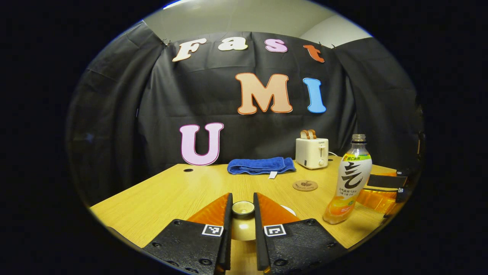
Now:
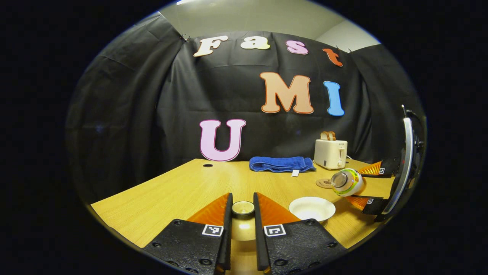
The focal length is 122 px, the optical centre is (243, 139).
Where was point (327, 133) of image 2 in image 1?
[307, 132]
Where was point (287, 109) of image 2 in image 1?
[264, 109]
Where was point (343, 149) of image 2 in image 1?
[323, 147]
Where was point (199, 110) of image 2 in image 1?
[178, 116]
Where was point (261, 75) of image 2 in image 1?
[237, 76]
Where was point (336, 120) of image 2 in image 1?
[317, 118]
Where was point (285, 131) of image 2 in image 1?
[263, 132]
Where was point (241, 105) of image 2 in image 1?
[218, 109]
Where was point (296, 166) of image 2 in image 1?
[274, 167]
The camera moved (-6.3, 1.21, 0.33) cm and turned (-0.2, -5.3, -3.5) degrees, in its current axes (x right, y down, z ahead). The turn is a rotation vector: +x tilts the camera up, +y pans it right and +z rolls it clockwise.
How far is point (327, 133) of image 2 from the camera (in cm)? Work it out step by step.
In image 1: (307, 132)
Lens distortion: too large to triangulate
Estimated depth: about 55.5 cm
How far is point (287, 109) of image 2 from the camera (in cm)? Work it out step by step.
In image 1: (264, 109)
Lens distortion: too large to triangulate
Estimated depth: about 70.2 cm
